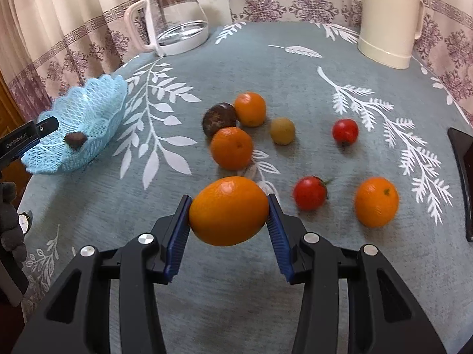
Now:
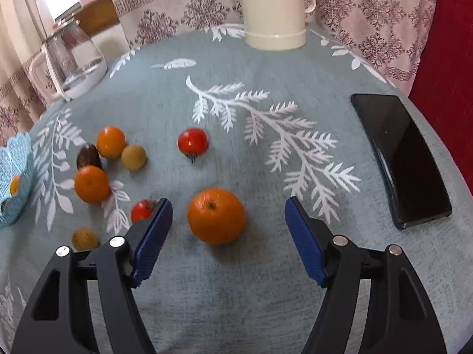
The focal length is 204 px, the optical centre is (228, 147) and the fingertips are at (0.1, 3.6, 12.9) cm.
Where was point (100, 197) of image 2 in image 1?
[244, 163]
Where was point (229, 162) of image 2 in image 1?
[375, 158]
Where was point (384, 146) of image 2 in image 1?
[467, 175]
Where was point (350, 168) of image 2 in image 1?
[447, 186]
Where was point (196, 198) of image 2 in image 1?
[366, 183]
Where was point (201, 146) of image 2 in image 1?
[355, 138]
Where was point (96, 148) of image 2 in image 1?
[235, 111]
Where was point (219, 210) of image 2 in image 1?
[391, 197]
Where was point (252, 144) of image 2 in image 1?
[390, 148]
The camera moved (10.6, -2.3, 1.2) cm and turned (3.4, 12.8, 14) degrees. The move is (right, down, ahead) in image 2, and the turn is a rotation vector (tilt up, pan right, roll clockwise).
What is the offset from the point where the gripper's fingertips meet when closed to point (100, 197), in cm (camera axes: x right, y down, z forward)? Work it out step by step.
Match in image 1: (244, 163)
Lens distortion: too large to triangulate
Depth by eye ≈ 17.1 cm
Right of the camera ≈ -12.8 cm
Down from the camera ≈ 5.0 cm
Offset = (right, down, depth) - fingertips = (-12.8, 5.0, 17.1) - (0.1, 3.6, 12.9) = (-12.9, 1.4, 4.2) cm
Between the fingers? no
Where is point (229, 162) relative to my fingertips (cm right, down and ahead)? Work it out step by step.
Match in image 1: (375, 158)
Lens distortion: too large to triangulate
Depth by eye ≈ 18.5 cm
Right of the camera = (x - centre x) · depth / focal length = (229 - 228) · 18.5 / 204 = 0.1 cm
Down from the camera = (y - centre y) · depth / focal length = (162 - 147) · 18.5 / 204 = 1.4 cm
Offset = (right, down, depth) - fingertips = (0.1, 1.4, 18.5) - (0.1, 3.6, 12.9) = (0.0, -2.2, 5.6) cm
Between the fingers? no
